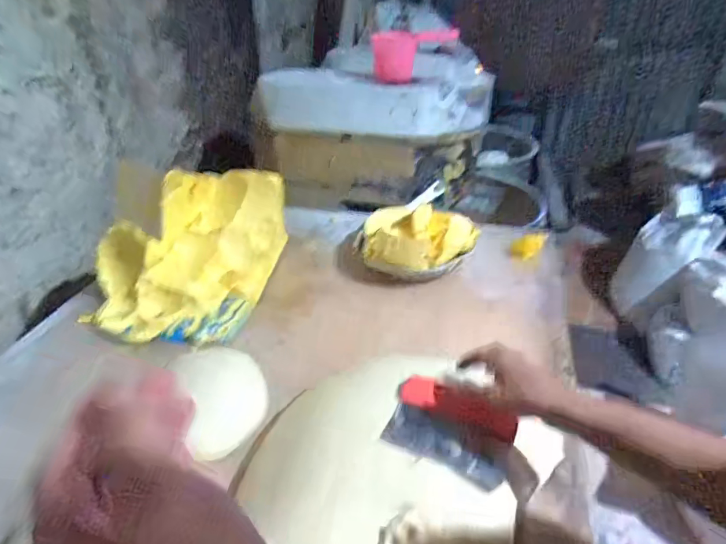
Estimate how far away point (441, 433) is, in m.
0.49
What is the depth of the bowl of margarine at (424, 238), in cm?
94.5
